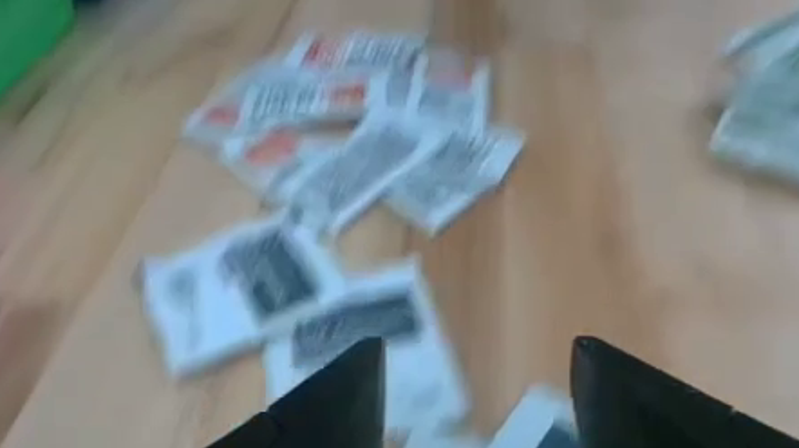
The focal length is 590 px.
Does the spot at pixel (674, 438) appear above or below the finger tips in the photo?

below

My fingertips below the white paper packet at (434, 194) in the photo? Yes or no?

yes

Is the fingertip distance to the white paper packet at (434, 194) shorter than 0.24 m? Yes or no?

yes

